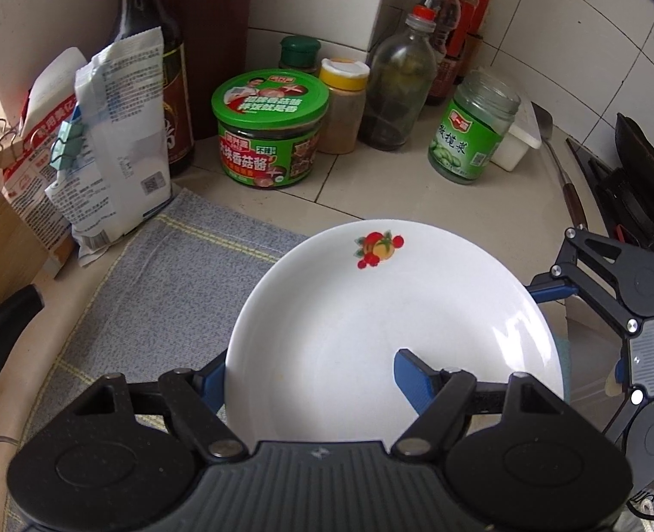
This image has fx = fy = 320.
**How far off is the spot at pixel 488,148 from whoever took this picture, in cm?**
29.8 centimetres

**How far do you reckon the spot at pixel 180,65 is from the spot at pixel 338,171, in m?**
0.188 metres

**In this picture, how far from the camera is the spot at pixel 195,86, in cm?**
25.1 centimetres

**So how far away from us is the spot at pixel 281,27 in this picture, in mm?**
285 millimetres

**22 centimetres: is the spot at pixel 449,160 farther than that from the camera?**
Yes

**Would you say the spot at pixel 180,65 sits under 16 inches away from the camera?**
Yes

